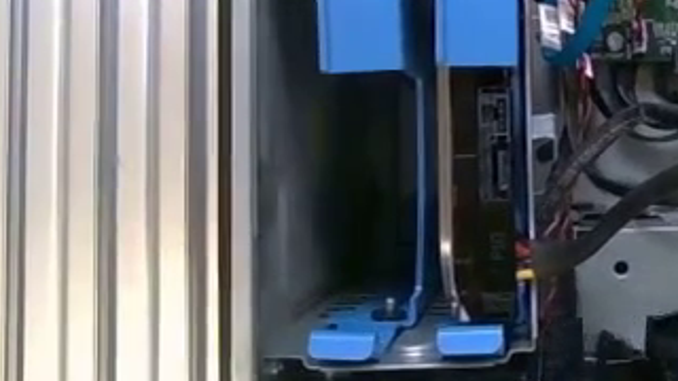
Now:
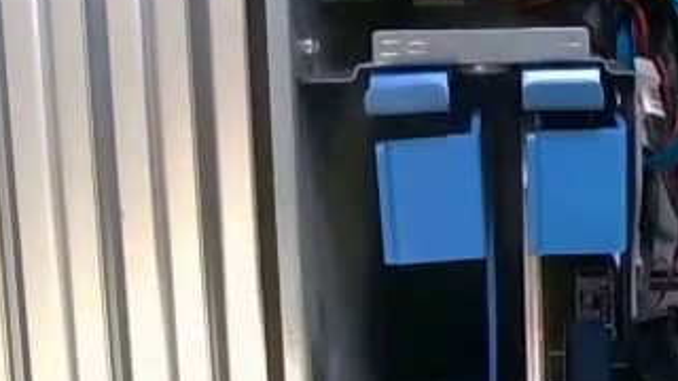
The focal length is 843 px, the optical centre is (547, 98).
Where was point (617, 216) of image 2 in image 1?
[510, 37]
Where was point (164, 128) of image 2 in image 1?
[162, 75]
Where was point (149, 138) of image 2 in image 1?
[149, 85]
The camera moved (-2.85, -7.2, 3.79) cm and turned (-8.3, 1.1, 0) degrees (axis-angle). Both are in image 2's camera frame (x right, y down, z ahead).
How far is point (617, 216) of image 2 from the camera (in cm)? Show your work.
Same point in image 1: (510, 37)
Lens distortion: small
Without the rotation = (510, 37) rotated by (8.3, -1.1, 0) degrees = (493, -88)
Parallax in y = -88 − 216 = -304 px
Pixels from centre = -88 − 98 = -186 px
Depth = (focal length × move down − pixels from centre × move ahead) ÷ parallax = (843 × (-7.2) − (-186) × 3.79) ÷ (-304) = (-6069.6 − (-704.94)) ÷ (-304) = -5364.66 ÷ (-304) = 17.6 cm
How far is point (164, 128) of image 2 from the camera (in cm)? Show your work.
Same point in image 1: (162, 75)
Lens distortion: small
Without the rotation = (162, 75) rotated by (8.3, -1.1, 0) degrees = (136, -49)
Parallax in y = -49 − 128 = -177 px
Pixels from centre = -49 − 98 = -147 px
Depth = (focal length × move down − pixels from centre × move ahead) ÷ parallax = (843 × (-7.2) − (-147) × 3.79) ÷ (-177) = (-6069.6 − (-557.13)) ÷ (-177) = -5512.47 ÷ (-177) = 31.1 cm
